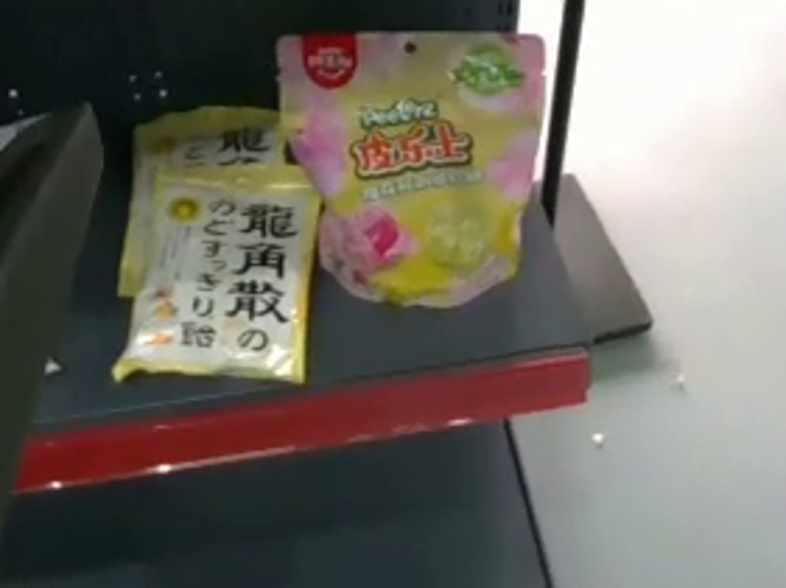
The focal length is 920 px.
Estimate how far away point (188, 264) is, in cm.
69.1
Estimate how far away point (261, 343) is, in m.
0.652
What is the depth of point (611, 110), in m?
1.539
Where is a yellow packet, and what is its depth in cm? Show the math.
Location: (222, 298)
Edge pixels: (145, 267), (309, 283)
Size in the image = √((309 - 145)² + (283 - 267)²) = 165 px
Actual size ≈ 12.3 cm
Depth = focal length × actual size / size in the image = 920 × 12.3 / 165 = 68.6 cm
